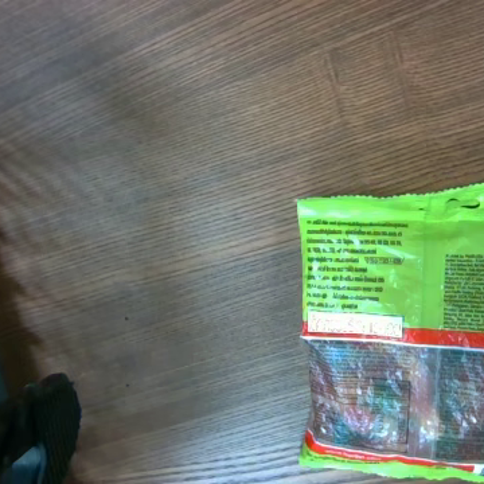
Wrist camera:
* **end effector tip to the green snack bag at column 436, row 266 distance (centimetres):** 14.3
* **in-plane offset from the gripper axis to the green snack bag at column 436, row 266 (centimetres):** 6.9 to the right; 3.4 down
